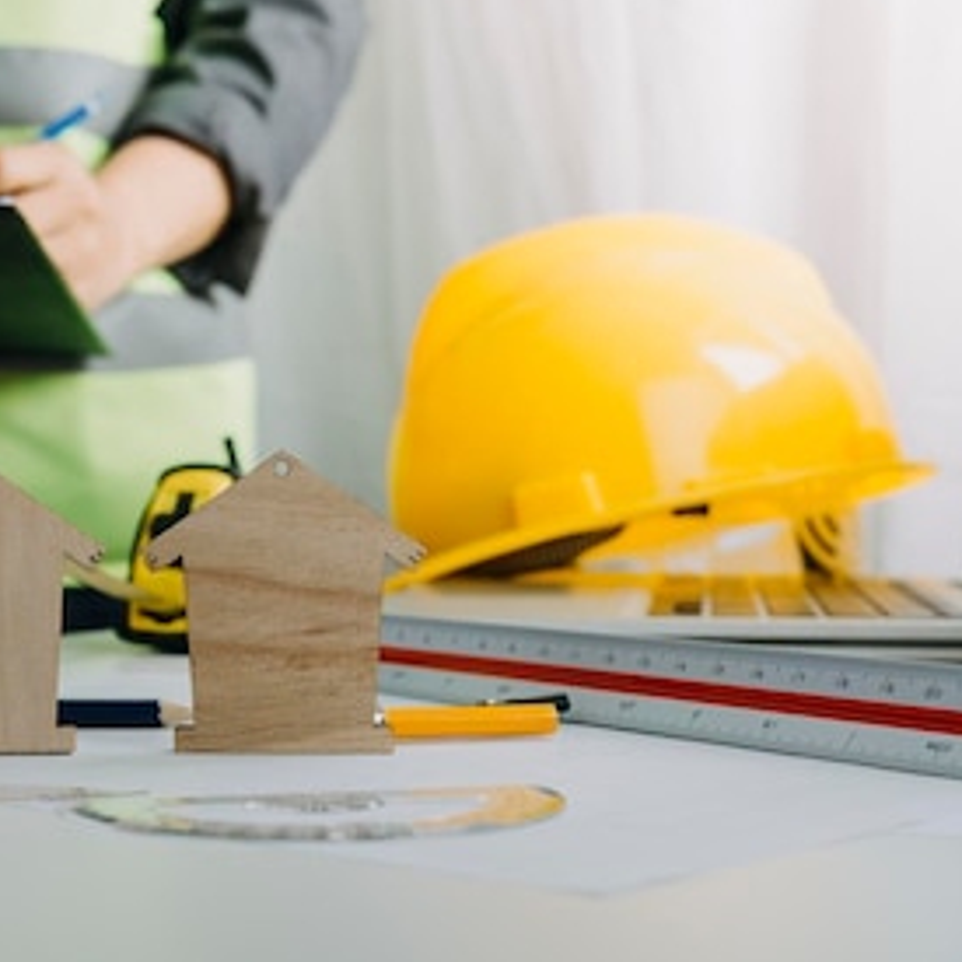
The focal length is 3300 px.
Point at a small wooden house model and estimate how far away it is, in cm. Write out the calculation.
Pixel: (285, 613)
Opposite edges: (281, 453), (285, 750)
Size in the image = √((285 − 281)² + (750 − 453)²) = 297 px
Physical size ≈ 8.8 cm
Depth = focal length × physical size / size in the image = 3300 × 8.8 / 297 = 97.8 cm
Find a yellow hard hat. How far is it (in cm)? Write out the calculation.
Pixel: (627, 397)
Opposite edges: (397, 432), (872, 369)
Size in the image = √((872 − 397)² + (432 − 369)²) = 479 px
Physical size ≈ 21.3 cm
Depth = focal length × physical size / size in the image = 3300 × 21.3 / 479 = 146.7 cm
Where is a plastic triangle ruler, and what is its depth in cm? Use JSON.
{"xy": [792, 701], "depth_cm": 98.8}
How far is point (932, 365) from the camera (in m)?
1.696
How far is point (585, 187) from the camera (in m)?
1.868
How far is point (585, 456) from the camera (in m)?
1.447
